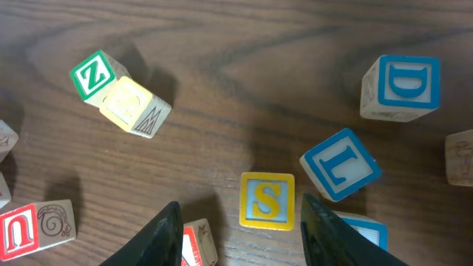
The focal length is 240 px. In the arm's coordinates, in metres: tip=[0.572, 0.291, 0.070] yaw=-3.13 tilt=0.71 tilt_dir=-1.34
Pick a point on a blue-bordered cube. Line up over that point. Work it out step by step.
Blue-bordered cube: at (372, 229)
Spot straight below the gripper: (247, 213)
Gap right in the picture ≈ 0.064 m
Gap up in the picture ≈ -0.007 m
Picture right, in the arm's axes = (cos(yaw), sin(yaw)) = (cos(-3.13), sin(-3.13)) = (-1.000, -0.012)
Picture up, in the arm's axes = (-sin(yaw), cos(yaw)) = (0.012, -1.000)
Move = gap right × picture right + gap up × picture up = 0.064 × (-1.000, -0.012) + (-0.007) × (0.012, -1.000) = (-0.064, 0.006) m
Goal = tip + move = (0.572, 0.291) + (-0.064, 0.006) = (0.508, 0.297) m
Length of the move = √((-0.064)² + 0.006²) = 0.064 m
Lined up before the move (within 0.02 m)? 0.064 ≥ 0.02, so no
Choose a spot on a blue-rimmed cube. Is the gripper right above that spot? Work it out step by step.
Blue-rimmed cube: at (341, 166)
Spot straight below the gripper: (247, 213)
Gap right in the picture ≈ 0.051 m
Gap up in the picture ≈ 0.025 m
Picture right, in the arm's axes = (cos(yaw), sin(yaw)) = (cos(-3.13), sin(-3.13)) = (-1.000, -0.012)
Picture up, in the arm's axes = (-sin(yaw), cos(yaw)) = (0.012, -1.000)
Move = gap right × picture right + gap up × picture up = 0.051 × (-1.000, -0.012) + 0.025 × (0.012, -1.000) = (-0.051, -0.026) m
Goal = tip + move = (0.572, 0.291) + (-0.051, -0.026) = (0.521, 0.265) m
Length of the move = √((-0.051)² + (-0.026)²) = 0.057 m
Lined up (within 0.02 m)? 0.057 ≥ 0.02, so no
